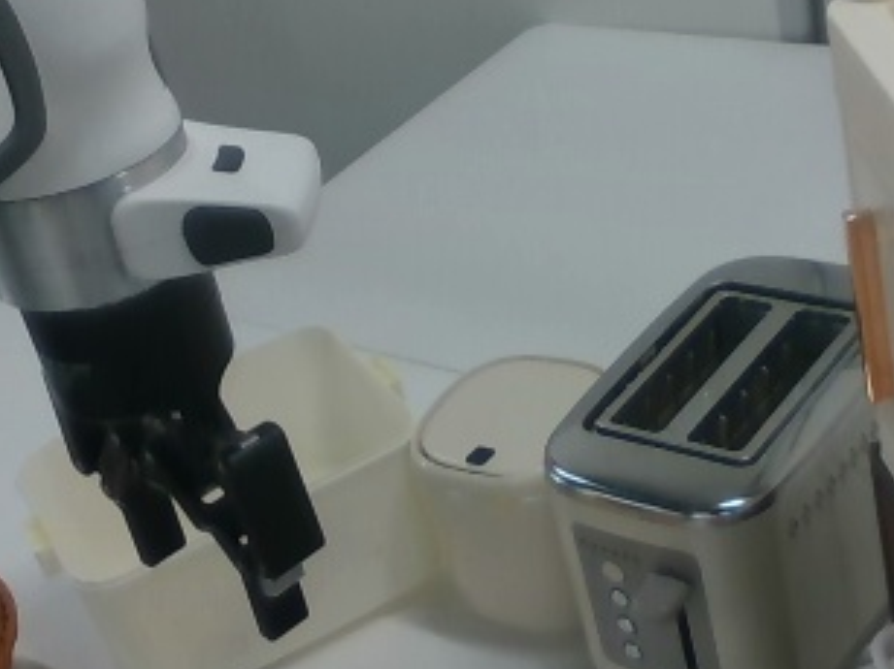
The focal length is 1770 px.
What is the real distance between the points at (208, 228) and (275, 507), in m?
0.12
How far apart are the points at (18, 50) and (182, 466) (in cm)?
19.2
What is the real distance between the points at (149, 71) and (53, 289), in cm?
8.7
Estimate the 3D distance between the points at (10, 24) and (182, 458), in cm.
19.5
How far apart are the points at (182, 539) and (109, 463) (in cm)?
7.2
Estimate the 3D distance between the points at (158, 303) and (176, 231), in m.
0.04
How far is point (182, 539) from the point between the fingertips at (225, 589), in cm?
4.5
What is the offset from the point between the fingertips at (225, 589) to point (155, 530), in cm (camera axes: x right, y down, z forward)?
-3.4, -2.3, 2.1
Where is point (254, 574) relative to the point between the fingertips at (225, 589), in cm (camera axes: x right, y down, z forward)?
2.1, -1.4, -6.5
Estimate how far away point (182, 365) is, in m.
0.68
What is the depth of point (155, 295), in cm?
67.3
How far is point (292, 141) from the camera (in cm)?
67.8
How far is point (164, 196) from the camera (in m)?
0.63
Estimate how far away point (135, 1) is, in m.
0.63
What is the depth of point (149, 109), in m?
0.64
